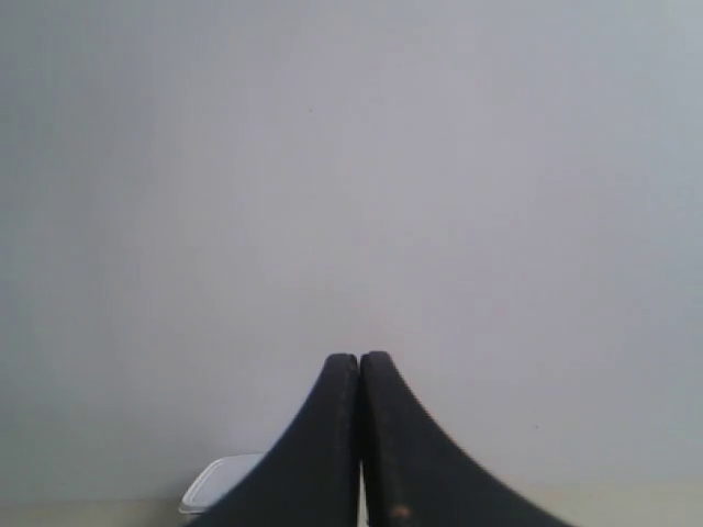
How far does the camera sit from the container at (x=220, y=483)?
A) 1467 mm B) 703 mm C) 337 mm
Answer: B) 703 mm
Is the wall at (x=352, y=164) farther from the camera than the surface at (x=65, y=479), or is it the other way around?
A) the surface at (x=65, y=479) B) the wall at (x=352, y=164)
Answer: A) the surface at (x=65, y=479)
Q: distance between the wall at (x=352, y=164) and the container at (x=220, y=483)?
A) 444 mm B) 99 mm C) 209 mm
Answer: A) 444 mm
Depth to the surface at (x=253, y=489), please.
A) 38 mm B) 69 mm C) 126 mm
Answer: B) 69 mm
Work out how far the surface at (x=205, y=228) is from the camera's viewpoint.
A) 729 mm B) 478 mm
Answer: A) 729 mm
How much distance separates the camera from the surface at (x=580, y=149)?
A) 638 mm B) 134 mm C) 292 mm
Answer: A) 638 mm
